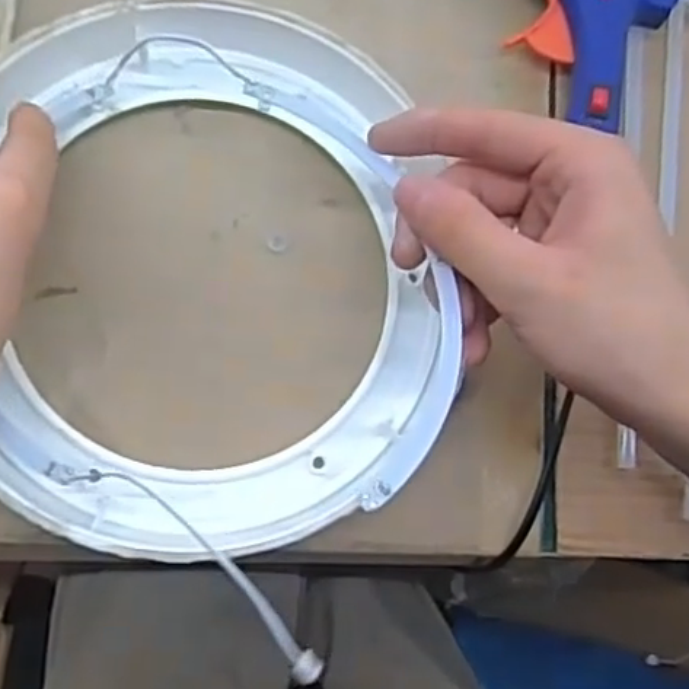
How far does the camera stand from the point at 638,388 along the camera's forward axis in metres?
0.283

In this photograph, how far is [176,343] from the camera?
383 millimetres

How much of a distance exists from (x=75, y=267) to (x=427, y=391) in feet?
0.501

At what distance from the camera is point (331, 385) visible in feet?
1.244

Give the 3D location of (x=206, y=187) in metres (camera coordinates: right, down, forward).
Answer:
(-0.058, -0.067, 0.393)

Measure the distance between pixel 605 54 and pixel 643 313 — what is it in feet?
0.535

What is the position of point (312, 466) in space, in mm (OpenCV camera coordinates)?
(-13, 50, 370)

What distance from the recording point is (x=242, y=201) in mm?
392

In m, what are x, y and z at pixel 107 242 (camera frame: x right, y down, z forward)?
(-0.098, -0.042, 0.384)

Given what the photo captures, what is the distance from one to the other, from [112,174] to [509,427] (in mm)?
198

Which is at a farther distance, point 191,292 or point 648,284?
point 191,292

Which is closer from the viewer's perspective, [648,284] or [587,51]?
[648,284]

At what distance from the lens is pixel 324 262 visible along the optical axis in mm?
388

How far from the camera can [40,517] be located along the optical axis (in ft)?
1.089

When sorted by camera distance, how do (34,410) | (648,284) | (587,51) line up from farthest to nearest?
1. (587,51)
2. (34,410)
3. (648,284)

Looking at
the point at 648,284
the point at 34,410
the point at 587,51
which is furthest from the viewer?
the point at 587,51

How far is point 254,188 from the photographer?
0.393m

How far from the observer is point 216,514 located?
35.7cm

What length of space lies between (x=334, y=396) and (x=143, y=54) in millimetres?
160

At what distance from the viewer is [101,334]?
0.379m

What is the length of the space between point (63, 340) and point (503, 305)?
182 mm

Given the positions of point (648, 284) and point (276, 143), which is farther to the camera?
point (276, 143)
